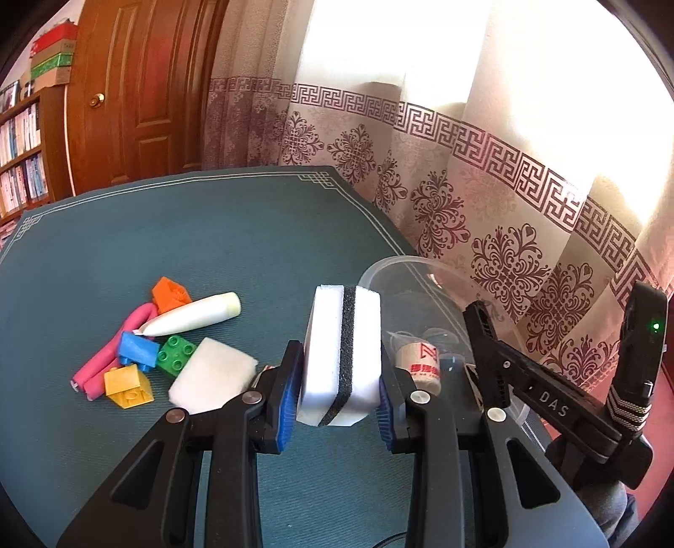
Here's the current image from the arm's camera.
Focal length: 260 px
Someone ordered these by distance from the lens, farthest first: the blue block at 134,349, then the white sponge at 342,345. Is that correct or wrong?
[A] wrong
[B] correct
B
If the bagged white roll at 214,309 tows the white sponge behind it, which way is the pair heading in the image, left or right?
[A] left
[B] right
A
Would the blue block at 134,349 have to move leftward in the image to sit directly above or below the white sponge?
[A] no
[B] yes
A
If I tell someone to run a cable straight from the camera to one object, which needs less cable, the bagged white roll or the yellow block at 127,387?
[A] the bagged white roll
[B] the yellow block
B
Someone ordered these by distance from the lens, farthest first: the white sponge, then the bagged white roll. Is that correct or wrong?
[A] wrong
[B] correct
A
